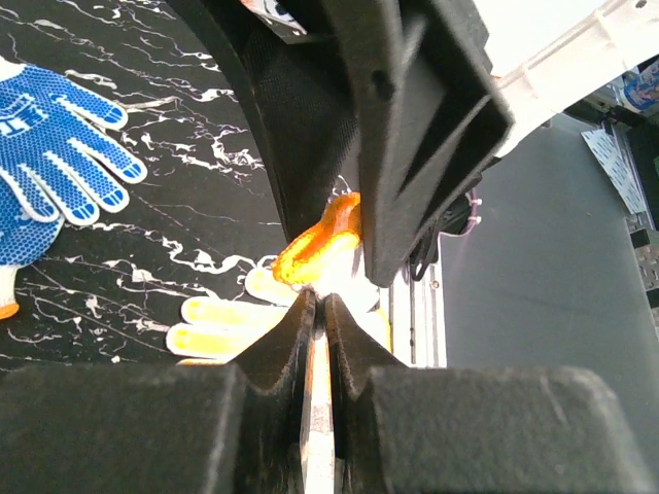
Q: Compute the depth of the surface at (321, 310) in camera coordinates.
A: Approximately 14.1 centimetres.
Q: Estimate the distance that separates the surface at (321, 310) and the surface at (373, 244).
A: Approximately 2.9 centimetres.
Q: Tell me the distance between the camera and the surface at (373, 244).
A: Approximately 14.3 centimetres.
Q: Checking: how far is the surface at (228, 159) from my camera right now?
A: Approximately 47.4 centimetres.
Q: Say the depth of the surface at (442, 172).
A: Approximately 15.1 centimetres.
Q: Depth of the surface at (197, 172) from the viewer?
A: Approximately 45.2 centimetres.
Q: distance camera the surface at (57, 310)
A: Approximately 35.2 centimetres.
